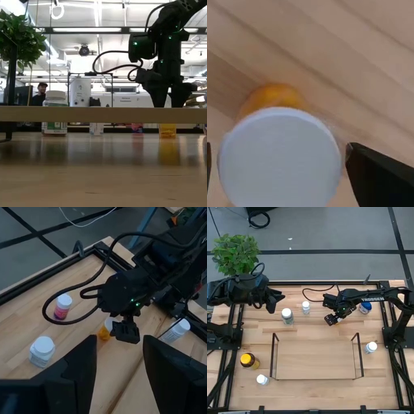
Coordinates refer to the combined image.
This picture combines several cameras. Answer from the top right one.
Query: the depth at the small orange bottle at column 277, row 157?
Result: Depth: 95 millimetres.
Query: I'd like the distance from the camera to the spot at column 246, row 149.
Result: It's 93 millimetres away.
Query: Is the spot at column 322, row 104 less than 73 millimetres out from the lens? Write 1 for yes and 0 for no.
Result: 0
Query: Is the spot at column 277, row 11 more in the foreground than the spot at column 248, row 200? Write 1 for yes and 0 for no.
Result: 0
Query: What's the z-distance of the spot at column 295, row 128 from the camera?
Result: Estimated at 94 millimetres.
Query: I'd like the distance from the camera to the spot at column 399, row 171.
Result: The camera is 85 millimetres from the spot at column 399, row 171.
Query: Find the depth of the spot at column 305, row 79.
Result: I'd estimate 159 millimetres.
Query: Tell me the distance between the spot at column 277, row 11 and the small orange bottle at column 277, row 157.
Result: 87 millimetres
